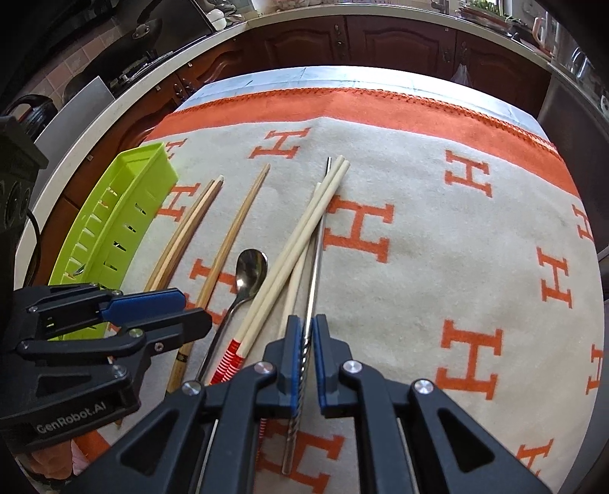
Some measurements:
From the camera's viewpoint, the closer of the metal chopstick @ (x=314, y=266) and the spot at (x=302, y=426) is the spot at (x=302, y=426).
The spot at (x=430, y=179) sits 154 mm from the camera.
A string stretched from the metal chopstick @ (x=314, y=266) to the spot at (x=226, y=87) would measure 401 mm.
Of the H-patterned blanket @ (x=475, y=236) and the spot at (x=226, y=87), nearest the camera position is the H-patterned blanket @ (x=475, y=236).
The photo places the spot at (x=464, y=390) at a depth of 94 mm.
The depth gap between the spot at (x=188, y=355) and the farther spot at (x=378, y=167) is 35 mm.
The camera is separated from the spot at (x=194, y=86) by 456 mm.
